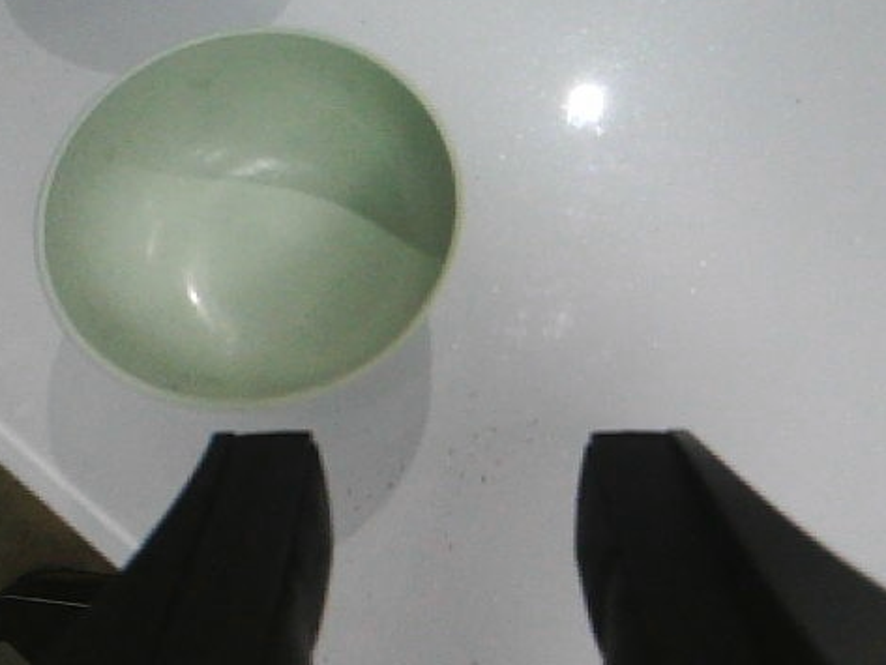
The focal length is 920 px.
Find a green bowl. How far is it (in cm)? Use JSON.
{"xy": [246, 220], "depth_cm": 35.0}
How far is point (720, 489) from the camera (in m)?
0.094
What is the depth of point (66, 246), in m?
0.296
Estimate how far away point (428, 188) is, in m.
0.310
